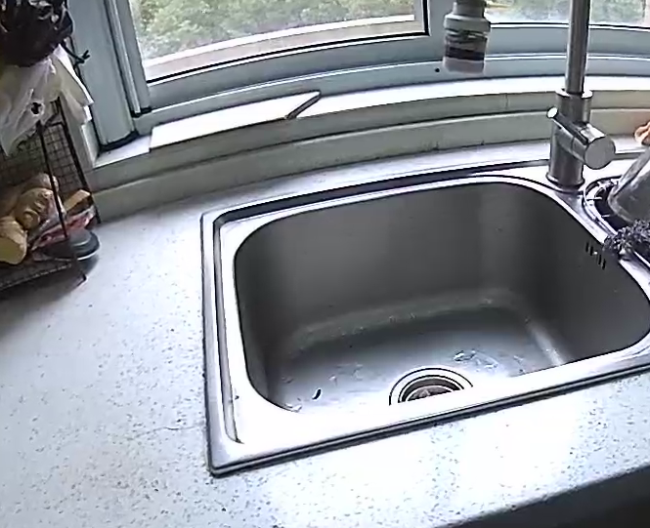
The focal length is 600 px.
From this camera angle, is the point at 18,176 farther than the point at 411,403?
Yes

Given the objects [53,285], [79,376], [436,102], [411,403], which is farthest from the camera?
[436,102]

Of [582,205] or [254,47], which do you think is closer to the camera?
[582,205]

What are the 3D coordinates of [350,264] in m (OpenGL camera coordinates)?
(0.032, -0.001, -0.761)

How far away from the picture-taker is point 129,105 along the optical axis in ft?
2.566

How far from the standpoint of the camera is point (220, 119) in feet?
2.555

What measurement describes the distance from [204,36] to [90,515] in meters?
0.664

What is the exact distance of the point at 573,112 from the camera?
0.641m

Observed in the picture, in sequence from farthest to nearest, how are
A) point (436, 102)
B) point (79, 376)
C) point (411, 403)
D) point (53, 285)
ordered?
point (436, 102), point (53, 285), point (79, 376), point (411, 403)

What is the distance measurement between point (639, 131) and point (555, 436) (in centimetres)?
59.9

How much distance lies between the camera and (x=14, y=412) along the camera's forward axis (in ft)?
1.605

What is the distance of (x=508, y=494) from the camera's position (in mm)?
348

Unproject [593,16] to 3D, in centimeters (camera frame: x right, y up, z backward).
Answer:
(44.2, 46.2, -91.3)

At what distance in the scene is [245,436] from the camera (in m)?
0.428

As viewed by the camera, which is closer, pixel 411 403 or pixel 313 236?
pixel 411 403

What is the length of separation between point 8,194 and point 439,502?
2.047 feet

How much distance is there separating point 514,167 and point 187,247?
41.8 centimetres

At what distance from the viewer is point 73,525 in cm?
37.5

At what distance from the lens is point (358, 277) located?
2.529ft

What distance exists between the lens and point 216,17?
799 millimetres

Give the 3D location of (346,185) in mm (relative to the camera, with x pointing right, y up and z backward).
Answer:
(25, 98, -743)

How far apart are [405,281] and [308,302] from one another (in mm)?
130

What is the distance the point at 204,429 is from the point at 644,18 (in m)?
1.019
